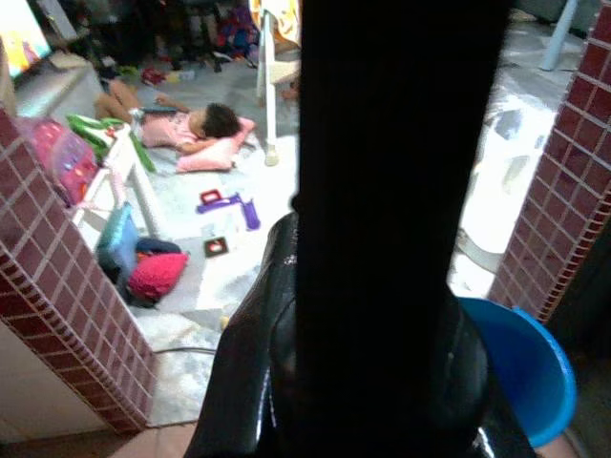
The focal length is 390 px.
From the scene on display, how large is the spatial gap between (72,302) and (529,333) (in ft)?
2.560

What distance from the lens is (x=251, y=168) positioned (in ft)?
5.048

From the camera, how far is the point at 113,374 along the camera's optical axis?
0.725m

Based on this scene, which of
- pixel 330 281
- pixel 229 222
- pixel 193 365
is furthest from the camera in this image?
pixel 229 222

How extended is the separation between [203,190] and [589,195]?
1.175m

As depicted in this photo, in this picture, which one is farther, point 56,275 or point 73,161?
point 73,161

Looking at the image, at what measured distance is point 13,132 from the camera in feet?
1.858

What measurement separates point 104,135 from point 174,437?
74.6 centimetres

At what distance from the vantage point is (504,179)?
1.231m

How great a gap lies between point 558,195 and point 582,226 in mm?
75

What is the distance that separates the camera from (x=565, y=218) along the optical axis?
0.691 m

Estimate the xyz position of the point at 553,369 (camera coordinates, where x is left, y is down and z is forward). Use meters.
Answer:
(-0.406, 0.236, 0.635)

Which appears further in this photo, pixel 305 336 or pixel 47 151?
pixel 47 151

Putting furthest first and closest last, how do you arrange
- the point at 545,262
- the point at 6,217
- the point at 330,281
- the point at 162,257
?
the point at 162,257
the point at 545,262
the point at 6,217
the point at 330,281

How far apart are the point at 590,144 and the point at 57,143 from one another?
1006 mm

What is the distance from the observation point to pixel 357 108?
43mm

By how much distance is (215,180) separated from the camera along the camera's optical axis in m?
1.485

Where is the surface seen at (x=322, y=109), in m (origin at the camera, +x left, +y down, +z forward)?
(-0.002, -0.014, 0.045)

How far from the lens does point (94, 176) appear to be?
0.872 m

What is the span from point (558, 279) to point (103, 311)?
0.862 m

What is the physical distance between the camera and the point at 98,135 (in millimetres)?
979

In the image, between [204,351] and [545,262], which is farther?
[204,351]

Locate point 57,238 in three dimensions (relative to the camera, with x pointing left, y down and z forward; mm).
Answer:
(407, 17, 626)
